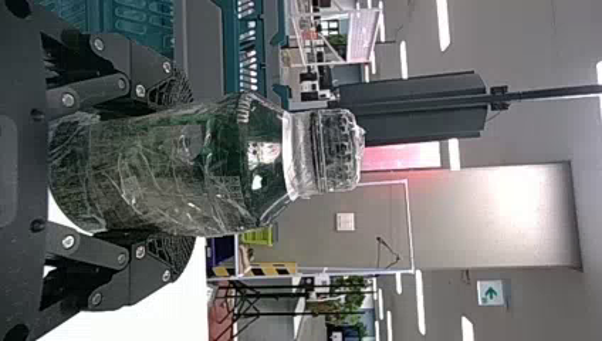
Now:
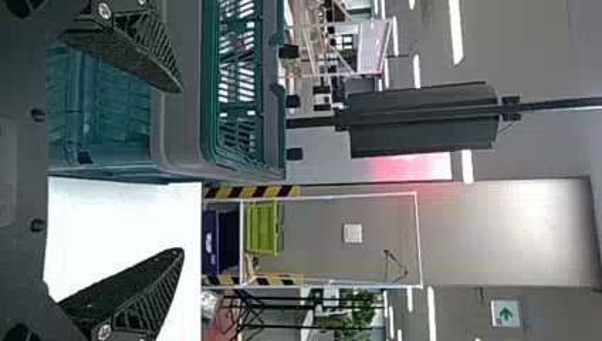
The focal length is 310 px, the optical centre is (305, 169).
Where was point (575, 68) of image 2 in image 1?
[558, 56]
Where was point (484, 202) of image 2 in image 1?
[472, 188]
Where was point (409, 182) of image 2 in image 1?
[398, 170]
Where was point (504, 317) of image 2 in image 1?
[489, 296]
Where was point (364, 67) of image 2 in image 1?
[353, 57]
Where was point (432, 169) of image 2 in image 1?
[420, 157]
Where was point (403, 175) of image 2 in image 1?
[393, 164]
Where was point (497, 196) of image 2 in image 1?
[484, 182]
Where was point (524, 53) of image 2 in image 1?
[509, 40]
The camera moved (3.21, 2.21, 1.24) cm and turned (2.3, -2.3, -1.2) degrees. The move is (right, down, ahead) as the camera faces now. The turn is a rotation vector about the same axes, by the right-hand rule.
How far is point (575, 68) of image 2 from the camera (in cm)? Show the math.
In image 1: (558, 56)
Lens distortion: small
With the camera's turn undone = (558, 56) rotated by (-2.3, 2.3, 1.2) degrees = (578, 72)
Disparity in y = 72 − 68 = 4 px, too small to triangulate
Estimated depth ≈ 209.9 cm
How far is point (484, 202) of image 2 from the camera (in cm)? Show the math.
In image 1: (472, 188)
Lens distortion: small
With the camera's turn undone = (472, 188) rotated by (-2.3, 2.3, 1.2) degrees = (488, 205)
Disparity in x = 488 − 484 = 4 px, too small to triangulate
Estimated depth ≈ 207.4 cm
